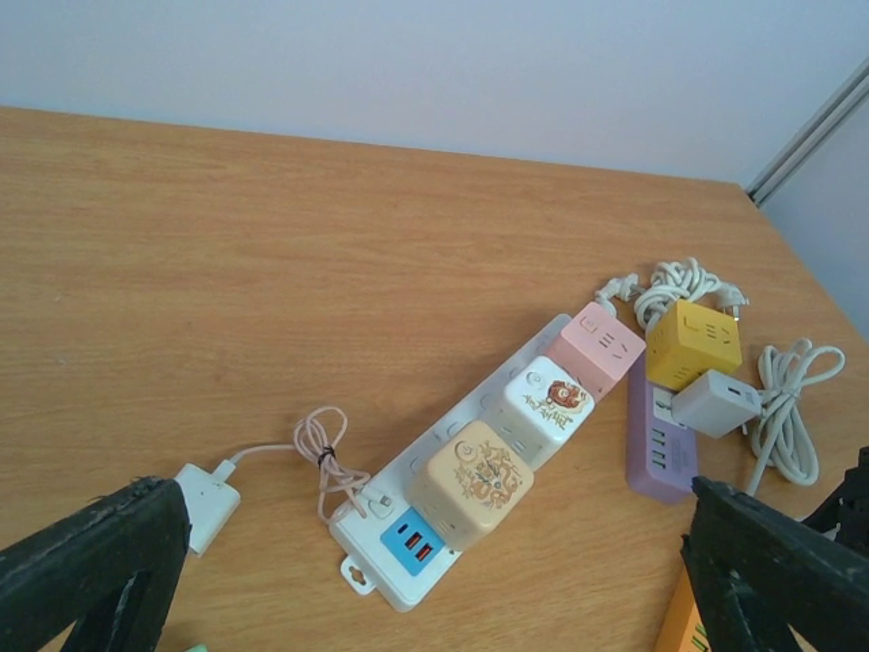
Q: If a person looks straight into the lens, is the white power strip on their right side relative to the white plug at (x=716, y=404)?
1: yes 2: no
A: 1
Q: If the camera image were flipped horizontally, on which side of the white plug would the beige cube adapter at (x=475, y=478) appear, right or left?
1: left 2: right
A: 2
